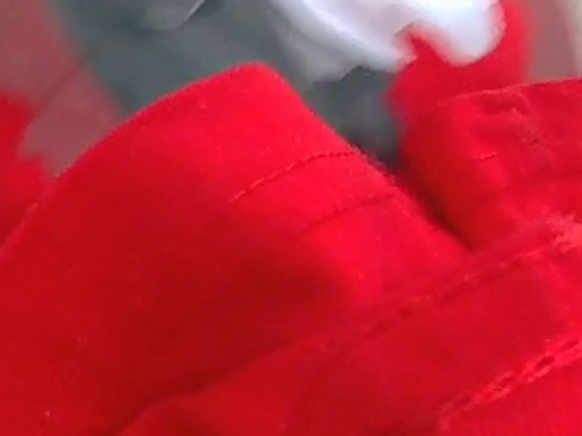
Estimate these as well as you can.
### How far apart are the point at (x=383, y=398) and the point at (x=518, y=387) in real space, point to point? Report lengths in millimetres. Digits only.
9

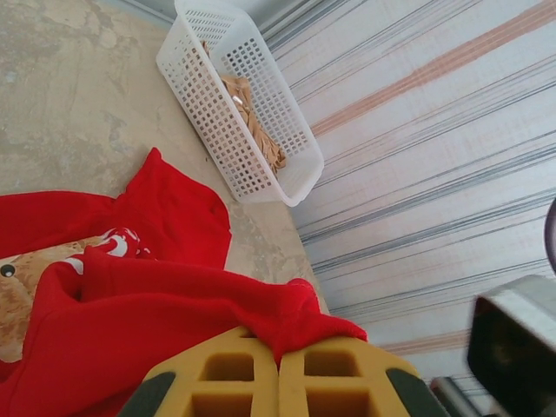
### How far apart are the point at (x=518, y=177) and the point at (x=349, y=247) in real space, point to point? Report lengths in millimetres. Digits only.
350

